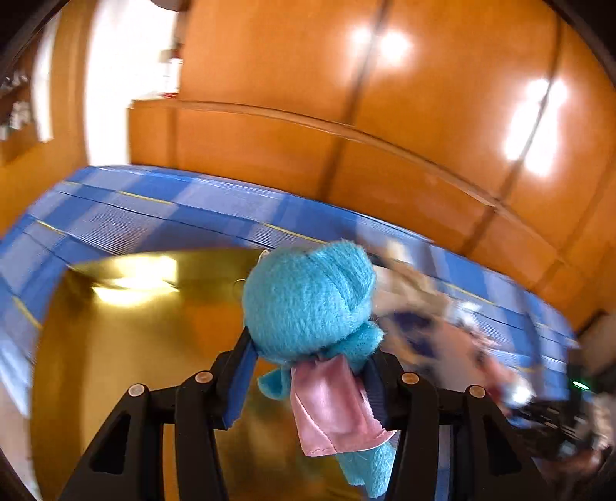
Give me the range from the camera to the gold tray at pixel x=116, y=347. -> 18.1 cm.
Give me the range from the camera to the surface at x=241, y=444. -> 15.9 cm.
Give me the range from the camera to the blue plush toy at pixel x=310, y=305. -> 9.9 cm.
